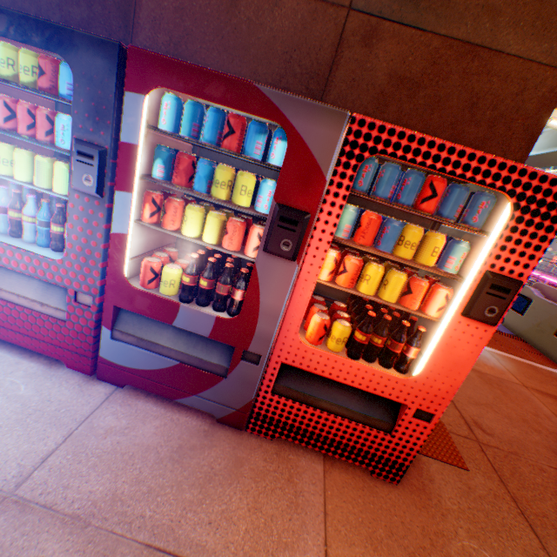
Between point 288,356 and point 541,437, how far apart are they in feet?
10.4

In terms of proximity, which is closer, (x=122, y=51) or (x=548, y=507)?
(x=122, y=51)

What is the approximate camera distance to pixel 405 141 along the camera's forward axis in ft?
4.26

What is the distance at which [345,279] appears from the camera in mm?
1662

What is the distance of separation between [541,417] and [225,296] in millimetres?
4063

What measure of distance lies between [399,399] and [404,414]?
0.12 m

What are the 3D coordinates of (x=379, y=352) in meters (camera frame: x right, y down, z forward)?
(0.68, 0.50, 1.86)

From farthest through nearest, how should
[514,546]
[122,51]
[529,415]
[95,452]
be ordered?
[529,415], [514,546], [95,452], [122,51]

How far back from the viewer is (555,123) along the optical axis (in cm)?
959

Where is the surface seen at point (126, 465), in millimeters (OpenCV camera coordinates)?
(-832, 1023, 1526)

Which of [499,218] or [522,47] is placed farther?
[522,47]

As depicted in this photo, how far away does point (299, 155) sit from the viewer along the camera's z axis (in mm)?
1370

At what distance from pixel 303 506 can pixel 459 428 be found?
191 cm

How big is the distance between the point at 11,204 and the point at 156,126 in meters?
1.16

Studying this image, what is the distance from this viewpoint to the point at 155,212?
1706mm

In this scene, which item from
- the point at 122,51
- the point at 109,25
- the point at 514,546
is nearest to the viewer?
the point at 122,51

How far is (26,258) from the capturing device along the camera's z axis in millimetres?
1773

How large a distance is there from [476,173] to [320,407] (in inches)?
62.0

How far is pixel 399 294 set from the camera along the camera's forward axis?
167 centimetres

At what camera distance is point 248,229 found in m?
1.84

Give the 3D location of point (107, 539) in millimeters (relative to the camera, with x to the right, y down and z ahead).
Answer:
(-757, 1153, 1232)

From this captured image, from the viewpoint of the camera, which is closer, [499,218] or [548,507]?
[499,218]

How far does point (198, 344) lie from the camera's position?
184 cm
